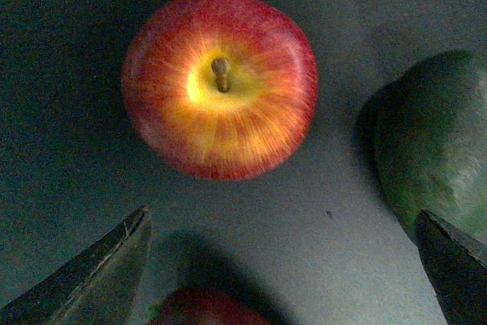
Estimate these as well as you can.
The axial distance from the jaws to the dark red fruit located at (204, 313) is 1.5 centimetres.
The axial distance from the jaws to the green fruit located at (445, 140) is 3.9 centimetres.
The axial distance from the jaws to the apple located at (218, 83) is 4.3 centimetres.
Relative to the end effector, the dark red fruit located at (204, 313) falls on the left.
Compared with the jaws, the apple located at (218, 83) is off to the left.
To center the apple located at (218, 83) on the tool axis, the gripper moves 2.3 centimetres to the left and 2.9 centimetres up.
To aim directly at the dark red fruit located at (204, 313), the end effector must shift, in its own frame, down.
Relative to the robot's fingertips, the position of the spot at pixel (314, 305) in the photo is lower.
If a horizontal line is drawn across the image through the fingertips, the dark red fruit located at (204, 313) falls below it.
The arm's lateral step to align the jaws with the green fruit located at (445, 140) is 6.9 centimetres to the right.
